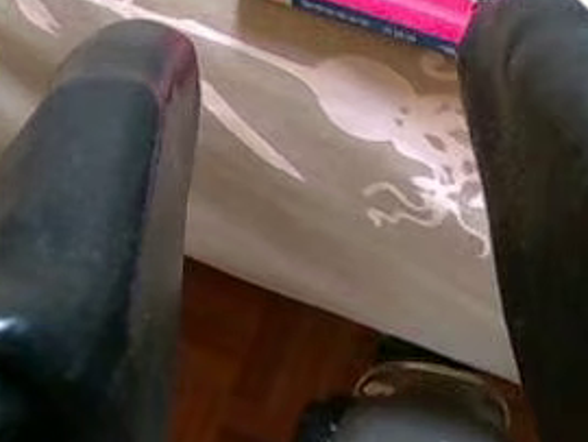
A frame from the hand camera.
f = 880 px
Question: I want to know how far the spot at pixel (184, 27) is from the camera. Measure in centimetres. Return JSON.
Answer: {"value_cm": 24.5}

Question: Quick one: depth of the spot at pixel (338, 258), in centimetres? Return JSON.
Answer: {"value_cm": 26.9}

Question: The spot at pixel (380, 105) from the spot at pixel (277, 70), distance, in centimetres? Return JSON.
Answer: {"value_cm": 3.1}

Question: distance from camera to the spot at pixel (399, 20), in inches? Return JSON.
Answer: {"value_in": 9.0}

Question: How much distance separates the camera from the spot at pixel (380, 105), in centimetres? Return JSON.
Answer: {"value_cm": 23.9}

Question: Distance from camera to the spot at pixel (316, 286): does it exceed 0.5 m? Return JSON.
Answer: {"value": false}

